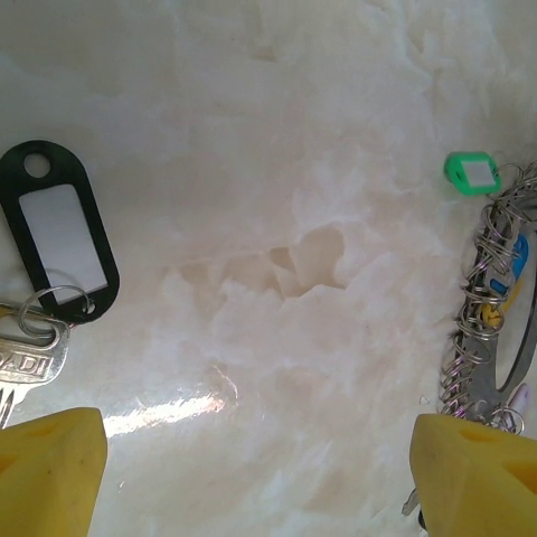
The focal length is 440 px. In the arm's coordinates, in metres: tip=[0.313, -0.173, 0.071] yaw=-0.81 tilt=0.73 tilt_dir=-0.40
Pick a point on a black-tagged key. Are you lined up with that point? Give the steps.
Black-tagged key: pixel (11, 360)
Where the gripper would land if it went straight down: (143, 355)
Gap right in the picture ≈ -0.037 m
Gap up in the picture ≈ 0.006 m
Picture right, in the arm's axes = (cos(yaw), sin(yaw)) = (cos(-0.81), sin(-0.81)) = (0.689, -0.724)
Picture up, in the arm's axes = (-sin(yaw), cos(yaw)) = (0.724, 0.689)
Move = gap right × picture right + gap up × picture up = -0.037 × (0.689, -0.724) + 0.006 × (0.724, 0.689) = (-0.021, 0.031) m
Goal = tip + move = (0.313, -0.173) + (-0.021, 0.031) = (0.292, -0.142) m
Length of the move = √((-0.021)² + 0.031²) = 0.037 m
Lined up (within 0.02 m)? 0.037 ≥ 0.02, so no
